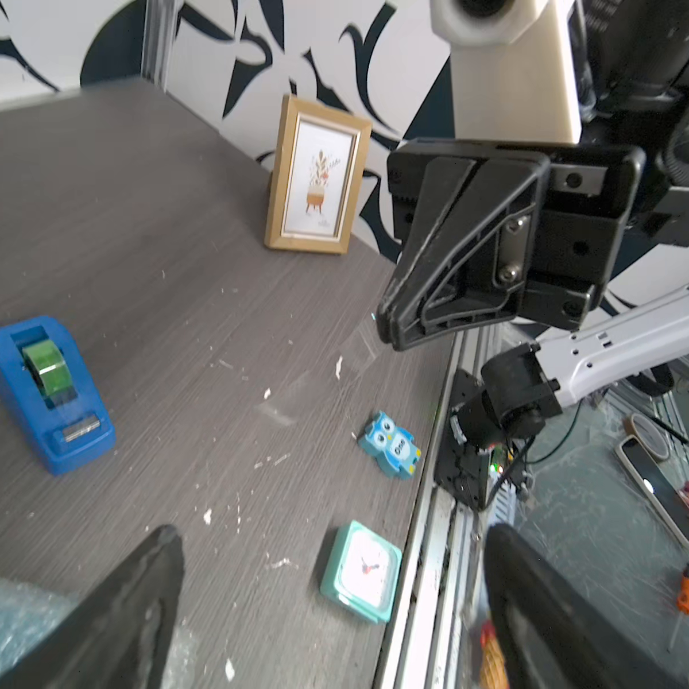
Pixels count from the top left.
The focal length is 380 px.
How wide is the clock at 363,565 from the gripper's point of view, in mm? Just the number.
68
